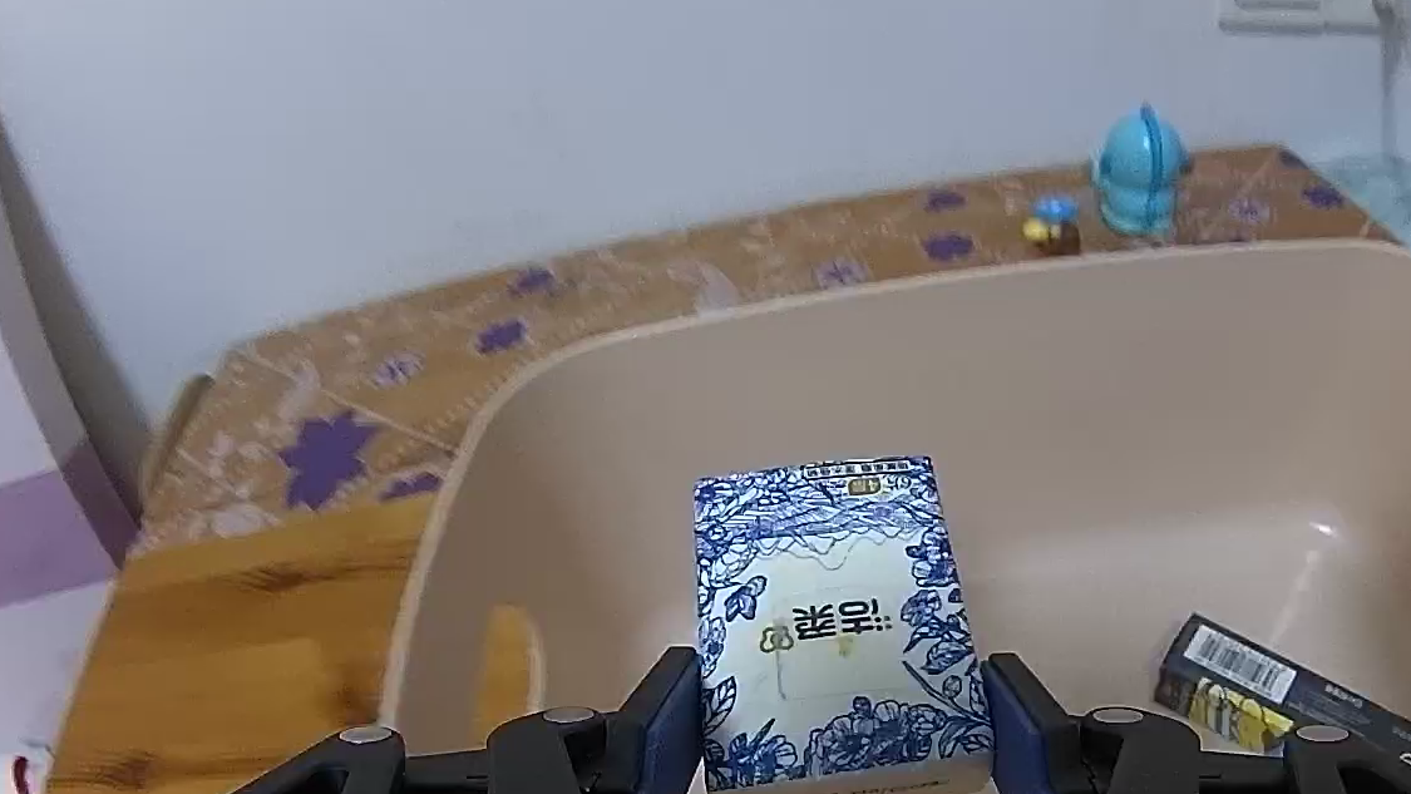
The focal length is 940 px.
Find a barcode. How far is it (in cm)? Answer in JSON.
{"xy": [1213, 649], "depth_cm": 26.2}
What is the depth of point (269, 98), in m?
0.44
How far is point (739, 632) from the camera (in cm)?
14.6
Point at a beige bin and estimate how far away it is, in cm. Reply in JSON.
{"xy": [1256, 439], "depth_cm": 29.8}
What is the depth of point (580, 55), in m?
0.47
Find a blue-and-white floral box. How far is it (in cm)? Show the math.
Location: (837, 644)
Edges: (699, 651), (967, 622)
Apparent size = sqrt((967 - 699)^2 + (651 - 622)^2) = 270 px
True size: about 4.3 cm
Depth = focal length * true size / apparent size = 940 * 4.3 / 270 = 15.0 cm
